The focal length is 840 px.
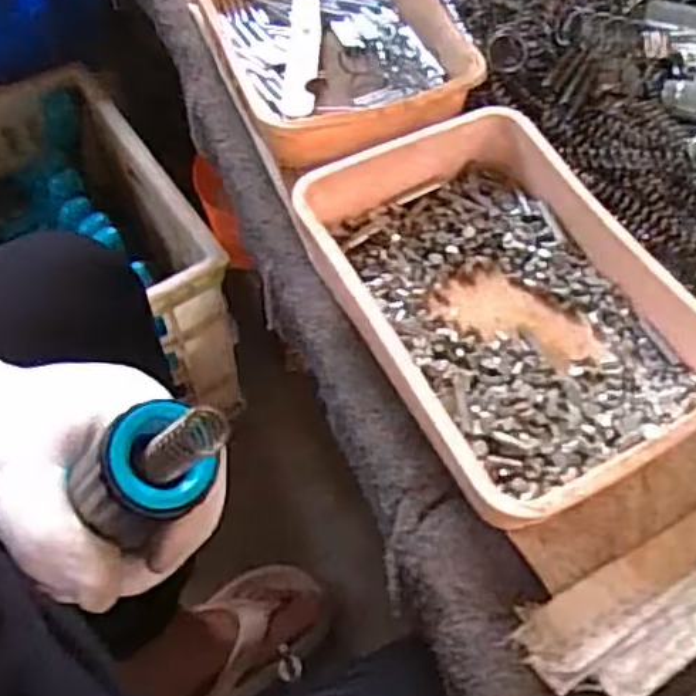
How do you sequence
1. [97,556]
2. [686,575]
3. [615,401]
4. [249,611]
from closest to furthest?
1. [97,556]
2. [686,575]
3. [615,401]
4. [249,611]

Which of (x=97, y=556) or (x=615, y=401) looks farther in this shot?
(x=615, y=401)

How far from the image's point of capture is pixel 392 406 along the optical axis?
39.9 centimetres

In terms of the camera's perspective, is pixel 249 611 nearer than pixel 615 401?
No

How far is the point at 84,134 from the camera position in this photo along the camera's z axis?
3.208 feet

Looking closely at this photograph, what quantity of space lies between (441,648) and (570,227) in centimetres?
21.3

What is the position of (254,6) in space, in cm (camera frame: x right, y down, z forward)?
(-6.4, -23.9, 55.8)

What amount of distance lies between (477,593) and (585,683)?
51 mm

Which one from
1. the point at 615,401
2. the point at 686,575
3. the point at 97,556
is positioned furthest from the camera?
the point at 615,401

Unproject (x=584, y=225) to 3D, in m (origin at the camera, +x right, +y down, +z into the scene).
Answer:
(0.124, -0.065, 0.428)

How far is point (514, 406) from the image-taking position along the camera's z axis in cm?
38.5

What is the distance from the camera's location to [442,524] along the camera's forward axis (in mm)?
373

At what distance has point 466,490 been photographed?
1.218 feet

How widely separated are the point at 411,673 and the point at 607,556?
0.532ft

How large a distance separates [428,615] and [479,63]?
0.296 m

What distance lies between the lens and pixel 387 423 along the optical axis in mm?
397

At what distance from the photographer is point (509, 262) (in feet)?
1.435

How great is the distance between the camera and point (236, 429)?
1.069m

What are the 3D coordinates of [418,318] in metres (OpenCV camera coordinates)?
(0.035, -0.016, 0.414)

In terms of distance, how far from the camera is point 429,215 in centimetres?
45.0

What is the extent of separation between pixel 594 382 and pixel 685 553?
8.2 cm

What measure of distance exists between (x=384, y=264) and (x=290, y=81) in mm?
157
